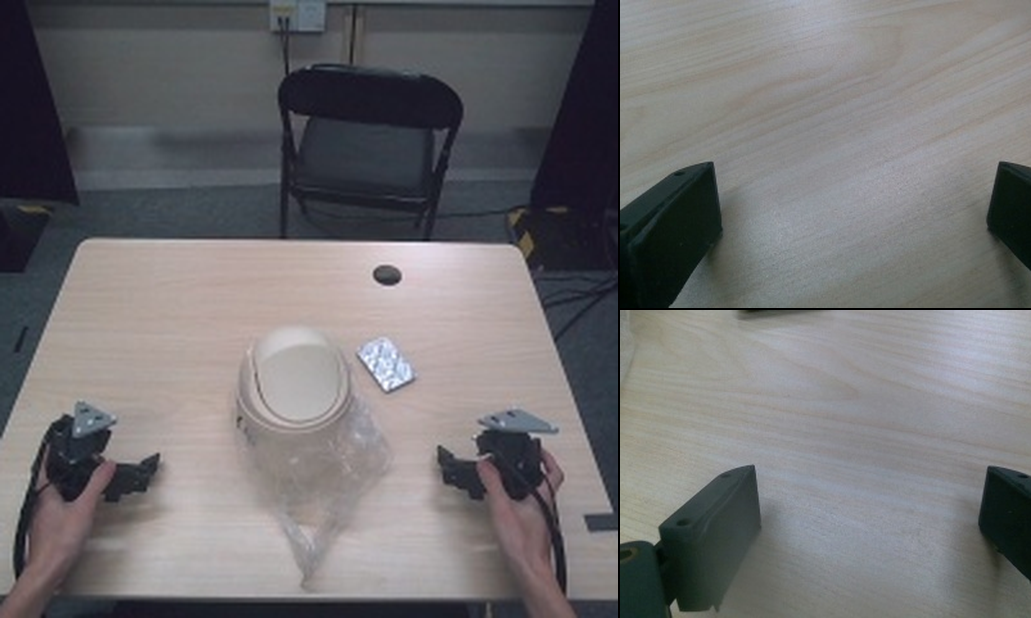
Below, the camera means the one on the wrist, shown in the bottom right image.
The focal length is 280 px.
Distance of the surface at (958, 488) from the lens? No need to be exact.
11 cm from the camera.

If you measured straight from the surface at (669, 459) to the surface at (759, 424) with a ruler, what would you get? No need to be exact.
Looks like 4 cm.

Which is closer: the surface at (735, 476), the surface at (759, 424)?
That would be the surface at (735, 476).

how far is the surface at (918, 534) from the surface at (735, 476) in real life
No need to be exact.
I'd say 7 cm.

